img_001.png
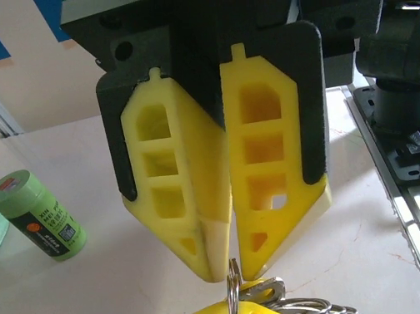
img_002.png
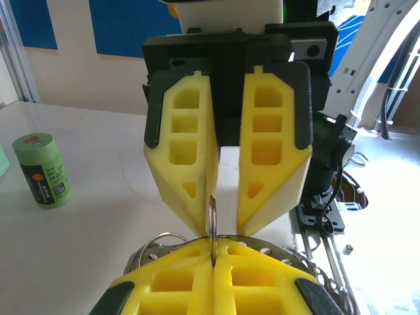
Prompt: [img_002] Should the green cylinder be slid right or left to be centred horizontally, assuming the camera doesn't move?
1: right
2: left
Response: 1

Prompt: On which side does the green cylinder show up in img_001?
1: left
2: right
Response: 1

